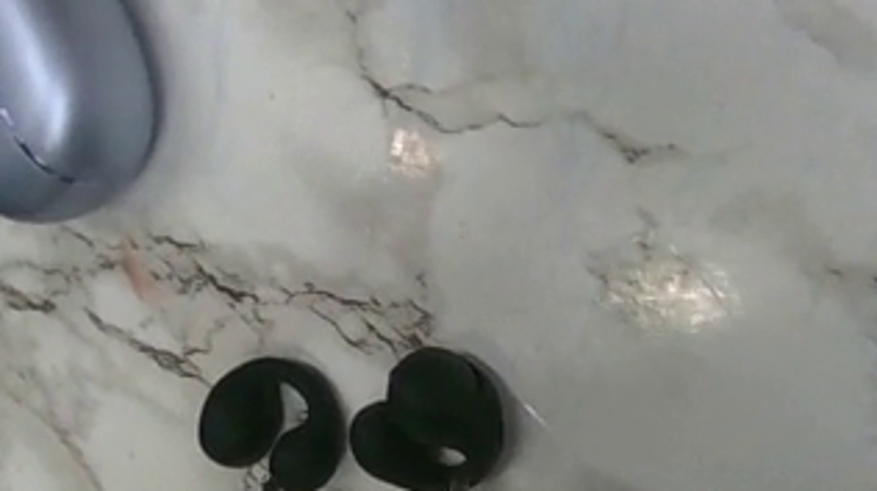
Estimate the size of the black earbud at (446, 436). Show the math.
Physical span ≈ 2.1 cm
Edge pixels: (386, 391), (490, 470)
Span in pixels = √((490 - 386)² + (470 - 391)²) = 131 px
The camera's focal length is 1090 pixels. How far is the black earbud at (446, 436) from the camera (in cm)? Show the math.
Depth = focal length × physical span / span in pixels = 1090 × 2.1 / 131 = 17.5 cm
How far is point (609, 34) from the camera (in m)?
0.153
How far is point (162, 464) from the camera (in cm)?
22.4
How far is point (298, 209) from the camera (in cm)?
19.0
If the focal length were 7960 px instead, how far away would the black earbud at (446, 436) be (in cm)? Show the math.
Depth = focal length × physical span / span in pixels = 7960 × 2.1 / 131 = 127.6 cm
